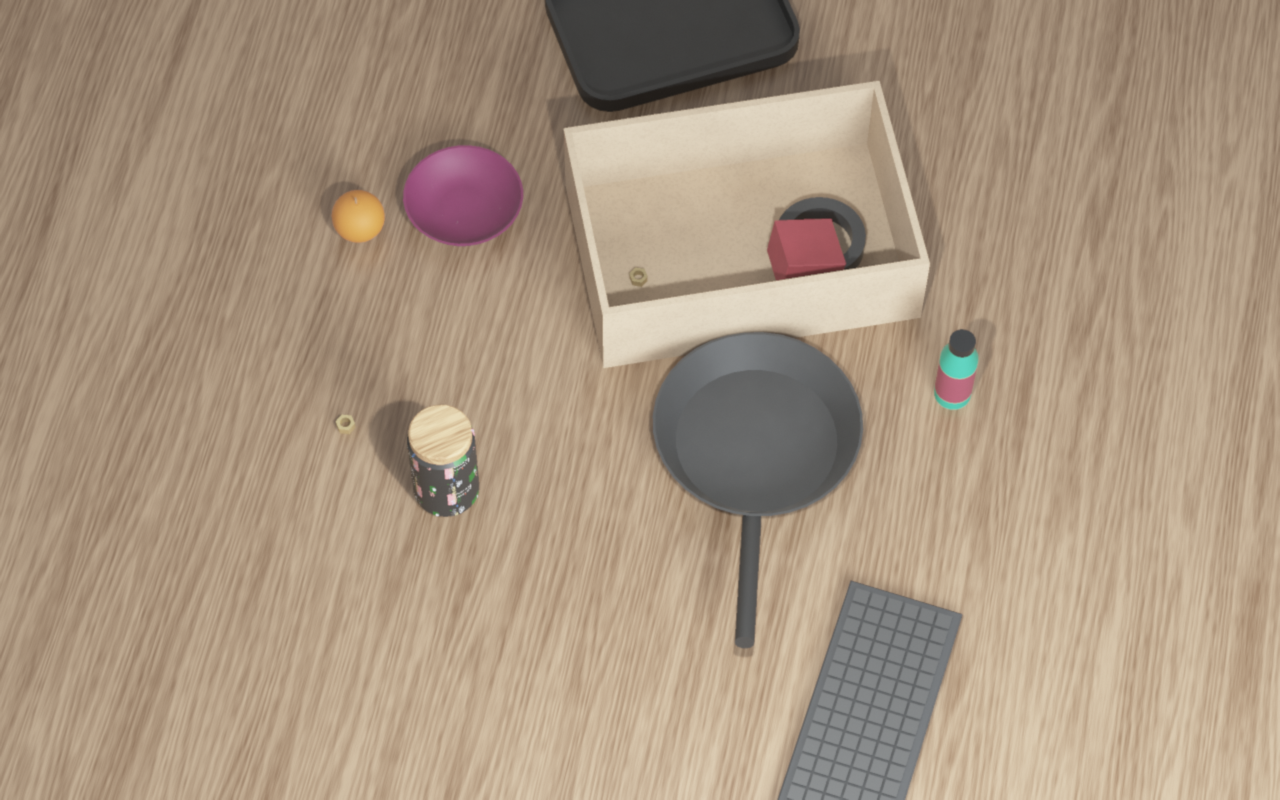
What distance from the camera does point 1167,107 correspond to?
3.625 meters

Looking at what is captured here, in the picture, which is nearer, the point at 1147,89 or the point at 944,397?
the point at 944,397

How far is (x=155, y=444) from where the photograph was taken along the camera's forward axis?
3387 millimetres

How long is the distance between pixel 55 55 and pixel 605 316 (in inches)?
32.53

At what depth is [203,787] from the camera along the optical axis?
10.434ft

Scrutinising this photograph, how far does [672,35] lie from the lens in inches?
144.56

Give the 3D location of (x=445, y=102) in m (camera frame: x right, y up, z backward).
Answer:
(-0.239, 0.366, -3.624)

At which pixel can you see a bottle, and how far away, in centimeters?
(956, 370), 333.9 centimeters

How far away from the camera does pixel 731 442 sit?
11.112 feet

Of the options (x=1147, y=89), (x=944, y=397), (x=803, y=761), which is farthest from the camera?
(x=1147, y=89)

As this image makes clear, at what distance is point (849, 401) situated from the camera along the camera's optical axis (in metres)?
3.378

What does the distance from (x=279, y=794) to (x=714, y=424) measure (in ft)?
2.156

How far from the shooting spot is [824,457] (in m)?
3.378

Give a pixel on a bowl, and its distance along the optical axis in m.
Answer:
[463, 195], 3.552 m

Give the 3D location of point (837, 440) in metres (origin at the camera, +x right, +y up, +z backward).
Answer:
(0.227, -0.047, -3.388)

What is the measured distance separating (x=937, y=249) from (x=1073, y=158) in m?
0.217

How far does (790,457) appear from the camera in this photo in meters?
3.378

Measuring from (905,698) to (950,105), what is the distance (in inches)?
31.70

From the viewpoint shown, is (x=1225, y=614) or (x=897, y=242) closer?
(x=1225, y=614)
